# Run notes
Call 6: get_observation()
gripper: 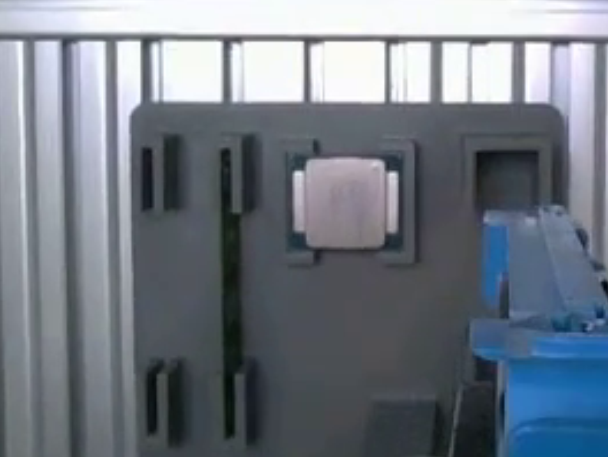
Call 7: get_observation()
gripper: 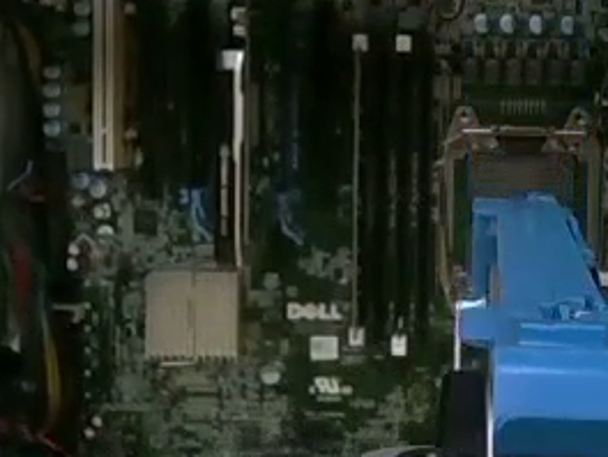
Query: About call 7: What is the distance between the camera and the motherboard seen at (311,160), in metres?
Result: Roughly 0.440 meters from the viewpoint.
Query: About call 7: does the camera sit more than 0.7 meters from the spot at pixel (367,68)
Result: No.
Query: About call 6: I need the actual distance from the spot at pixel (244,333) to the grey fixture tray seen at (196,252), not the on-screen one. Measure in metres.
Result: My estimate is 0.045 meters.
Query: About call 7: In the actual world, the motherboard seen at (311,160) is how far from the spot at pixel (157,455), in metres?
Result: ~0.163 meters
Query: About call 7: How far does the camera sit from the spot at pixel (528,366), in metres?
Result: Roughly 0.119 meters.
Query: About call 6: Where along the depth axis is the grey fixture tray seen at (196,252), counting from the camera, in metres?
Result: Roughly 0.448 meters from the viewpoint.
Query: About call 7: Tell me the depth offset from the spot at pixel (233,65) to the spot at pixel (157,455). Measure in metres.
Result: 0.089 meters behind.
